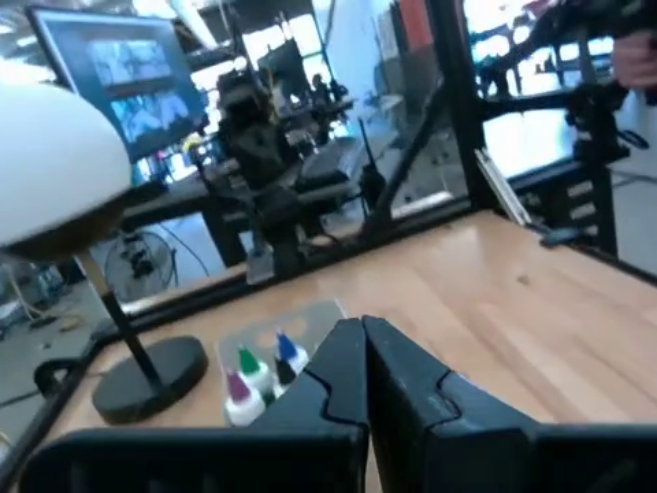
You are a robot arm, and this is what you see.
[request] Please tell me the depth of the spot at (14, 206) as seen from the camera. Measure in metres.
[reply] 0.419 meters
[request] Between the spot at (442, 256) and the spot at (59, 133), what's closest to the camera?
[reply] the spot at (59, 133)
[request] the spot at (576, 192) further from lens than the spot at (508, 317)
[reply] yes
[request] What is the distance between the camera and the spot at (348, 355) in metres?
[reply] 0.082 meters
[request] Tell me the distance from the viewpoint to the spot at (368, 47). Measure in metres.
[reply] 3.724 meters
